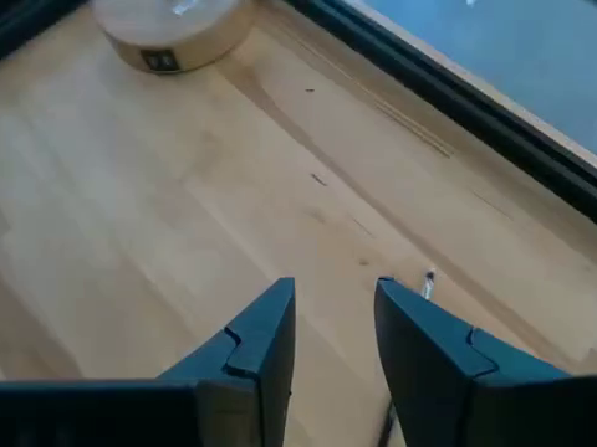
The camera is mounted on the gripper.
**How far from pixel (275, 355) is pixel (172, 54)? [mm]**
around 328 millimetres

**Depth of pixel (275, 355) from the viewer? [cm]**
around 7.0 centimetres

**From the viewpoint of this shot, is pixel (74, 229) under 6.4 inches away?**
no

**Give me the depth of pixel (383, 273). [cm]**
around 26.6 centimetres

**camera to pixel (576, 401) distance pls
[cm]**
around 3.9 centimetres

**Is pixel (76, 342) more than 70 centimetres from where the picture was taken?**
no

